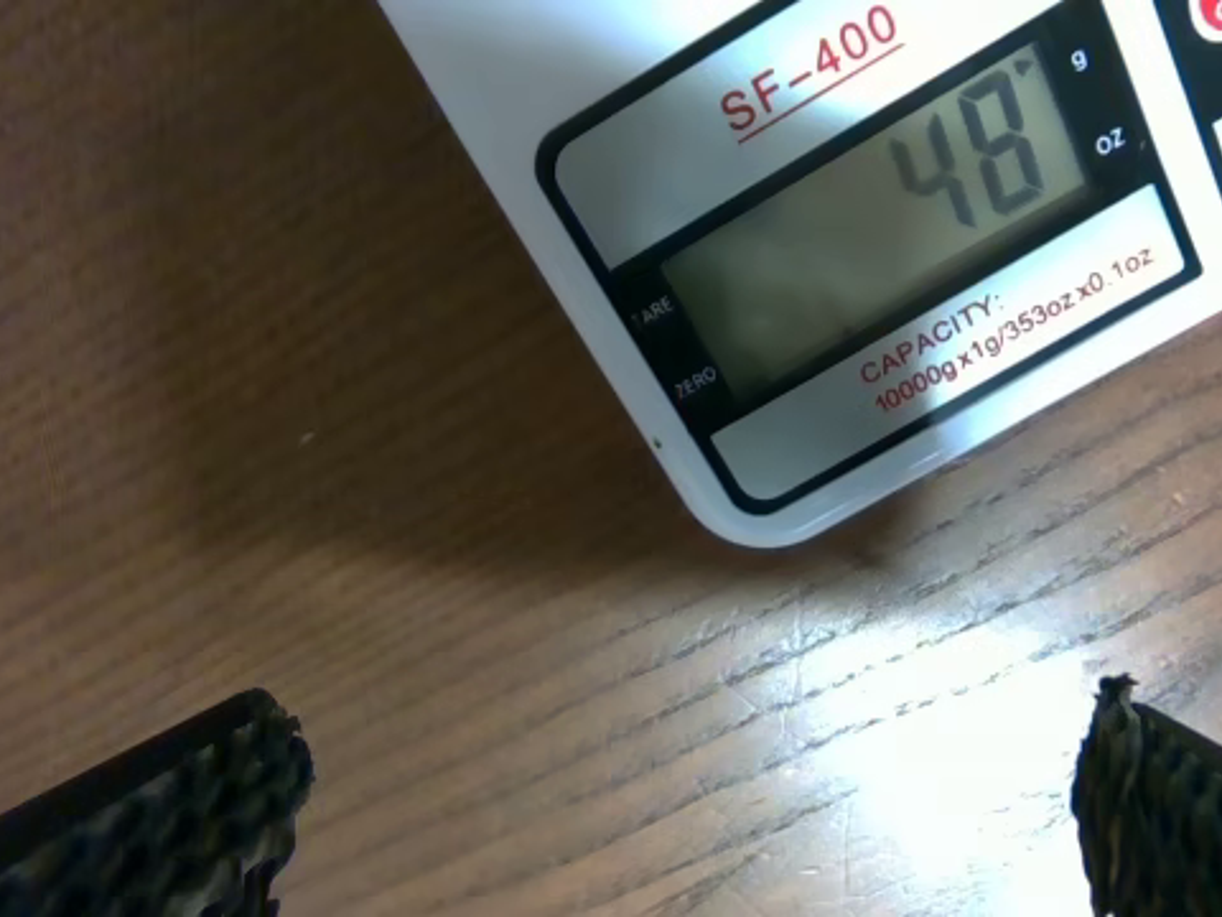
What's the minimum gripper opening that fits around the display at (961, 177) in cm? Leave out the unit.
2.0
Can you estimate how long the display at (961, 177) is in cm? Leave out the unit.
5.2
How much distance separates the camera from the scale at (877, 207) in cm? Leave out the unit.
10.2
